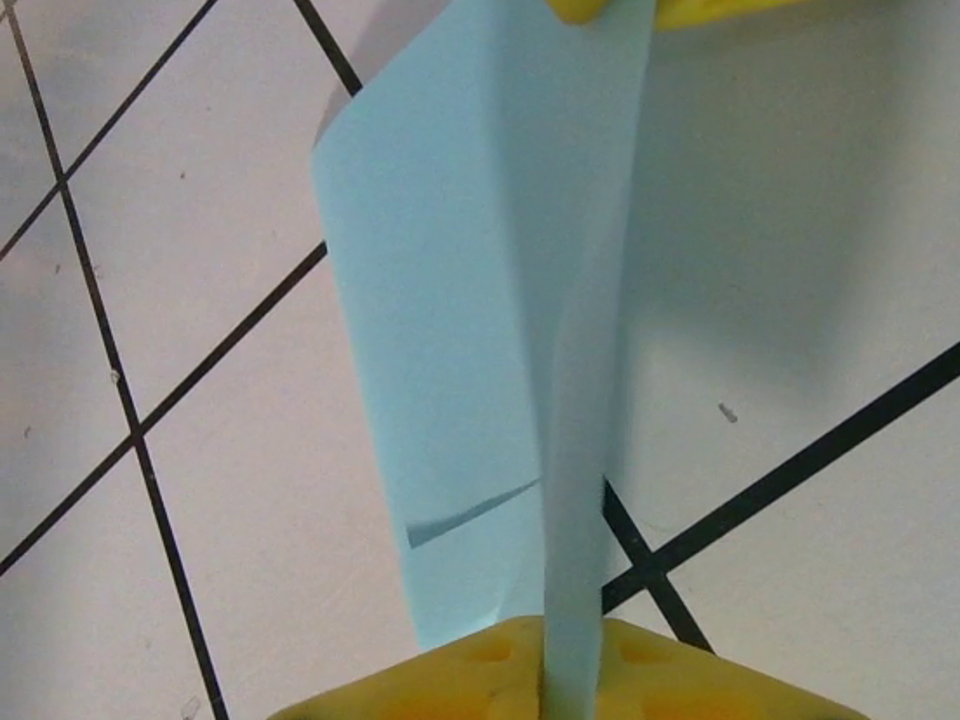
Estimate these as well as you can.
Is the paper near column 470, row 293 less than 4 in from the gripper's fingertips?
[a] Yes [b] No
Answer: [a]
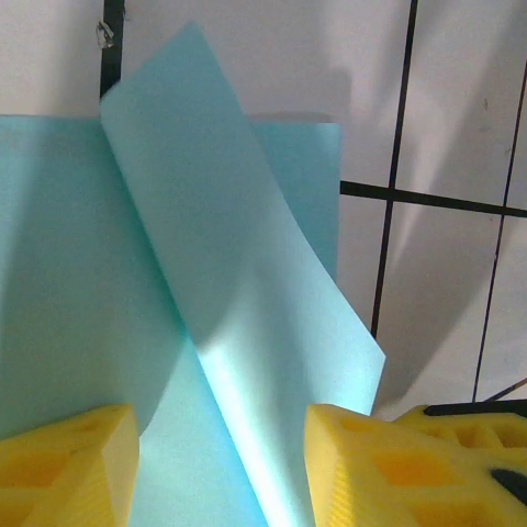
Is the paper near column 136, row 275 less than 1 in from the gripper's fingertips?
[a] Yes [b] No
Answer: [b]
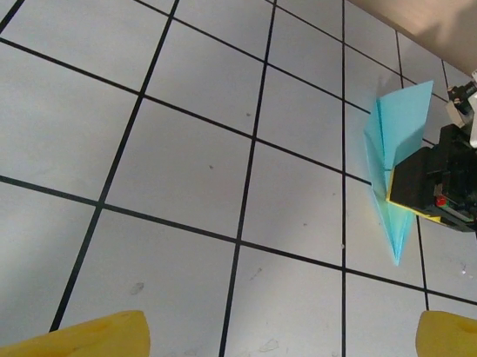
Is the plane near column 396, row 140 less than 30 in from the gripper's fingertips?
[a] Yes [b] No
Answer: [a]
